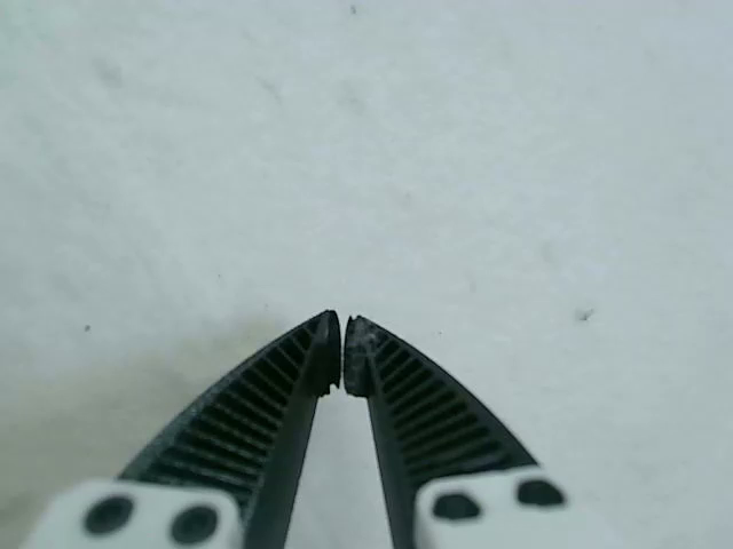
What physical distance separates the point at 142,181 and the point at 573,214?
0.135 m

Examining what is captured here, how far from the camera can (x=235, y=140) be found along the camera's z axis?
0.497ft

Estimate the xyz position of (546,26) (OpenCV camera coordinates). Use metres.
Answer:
(0.064, -0.082, 0.179)

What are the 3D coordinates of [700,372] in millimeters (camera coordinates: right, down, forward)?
(119, 37, 182)

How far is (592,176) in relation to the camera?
7.00 inches

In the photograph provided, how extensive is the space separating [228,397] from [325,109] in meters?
0.094

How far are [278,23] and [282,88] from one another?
0.066 feet

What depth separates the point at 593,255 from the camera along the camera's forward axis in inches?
6.91

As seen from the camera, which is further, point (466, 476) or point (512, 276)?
point (512, 276)

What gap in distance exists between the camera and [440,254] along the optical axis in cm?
16.3

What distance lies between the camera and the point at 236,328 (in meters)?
0.147

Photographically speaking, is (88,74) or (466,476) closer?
(466,476)

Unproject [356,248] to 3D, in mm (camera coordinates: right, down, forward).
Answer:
(-1, -5, 157)

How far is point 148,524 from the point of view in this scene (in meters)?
0.075

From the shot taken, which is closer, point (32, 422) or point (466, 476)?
point (466, 476)

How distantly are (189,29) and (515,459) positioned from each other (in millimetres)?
141

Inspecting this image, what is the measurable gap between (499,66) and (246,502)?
151 mm

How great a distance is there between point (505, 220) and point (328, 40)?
0.260ft

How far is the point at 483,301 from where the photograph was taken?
0.165 meters

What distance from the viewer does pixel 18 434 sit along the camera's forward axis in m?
0.134

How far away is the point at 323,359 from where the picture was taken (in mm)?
120
